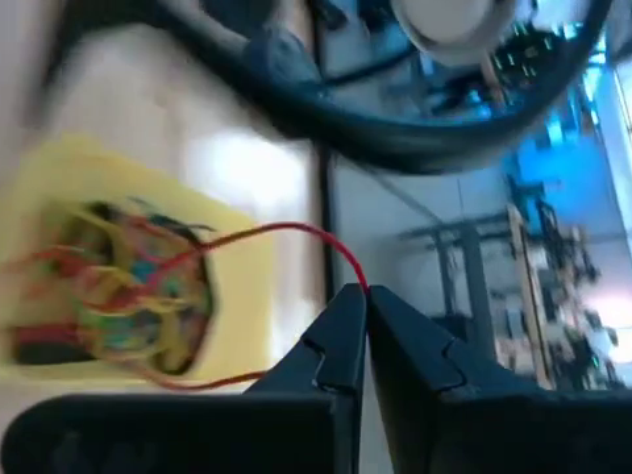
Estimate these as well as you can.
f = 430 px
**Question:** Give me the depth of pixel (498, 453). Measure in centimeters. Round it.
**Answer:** 5cm.

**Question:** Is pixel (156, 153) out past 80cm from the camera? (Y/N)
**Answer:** N.

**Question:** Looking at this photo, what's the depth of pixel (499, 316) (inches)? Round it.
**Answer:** 127in.

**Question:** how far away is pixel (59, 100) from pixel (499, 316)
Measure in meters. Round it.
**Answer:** 3.40m.

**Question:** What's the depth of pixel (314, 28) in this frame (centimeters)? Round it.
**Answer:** 64cm.

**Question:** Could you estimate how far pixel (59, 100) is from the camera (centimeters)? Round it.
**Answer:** 30cm.

